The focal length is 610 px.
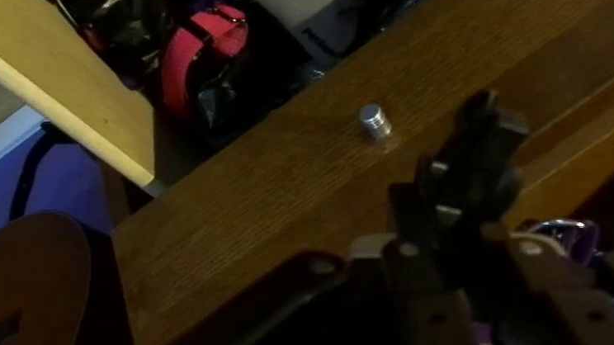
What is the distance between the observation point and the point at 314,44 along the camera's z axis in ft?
1.563

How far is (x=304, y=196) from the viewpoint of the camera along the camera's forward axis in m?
0.332

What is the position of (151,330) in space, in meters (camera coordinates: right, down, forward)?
(-0.085, 0.086, 0.335)

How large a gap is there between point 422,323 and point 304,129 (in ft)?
0.880

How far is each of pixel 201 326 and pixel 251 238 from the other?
23.1cm

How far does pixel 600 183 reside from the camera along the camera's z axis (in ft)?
1.012

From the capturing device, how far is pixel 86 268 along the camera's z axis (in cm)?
76.9

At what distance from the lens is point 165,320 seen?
333 millimetres

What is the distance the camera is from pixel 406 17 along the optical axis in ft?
1.196

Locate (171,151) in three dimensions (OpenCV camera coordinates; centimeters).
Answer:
(-10.5, -1.6, 47.3)

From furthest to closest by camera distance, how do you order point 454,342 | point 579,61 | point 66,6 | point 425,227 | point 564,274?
point 66,6 → point 579,61 → point 425,227 → point 564,274 → point 454,342

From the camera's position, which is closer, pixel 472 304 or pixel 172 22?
pixel 472 304

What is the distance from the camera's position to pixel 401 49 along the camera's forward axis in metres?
0.353

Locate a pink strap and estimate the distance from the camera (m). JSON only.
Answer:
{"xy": [178, 65], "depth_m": 0.464}

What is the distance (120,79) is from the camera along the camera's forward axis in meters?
0.477

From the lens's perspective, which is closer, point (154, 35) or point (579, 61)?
point (579, 61)

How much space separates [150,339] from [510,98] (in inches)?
8.96

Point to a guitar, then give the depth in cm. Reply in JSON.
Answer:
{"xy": [0, 328], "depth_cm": 79.0}

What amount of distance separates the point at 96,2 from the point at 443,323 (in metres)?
0.420
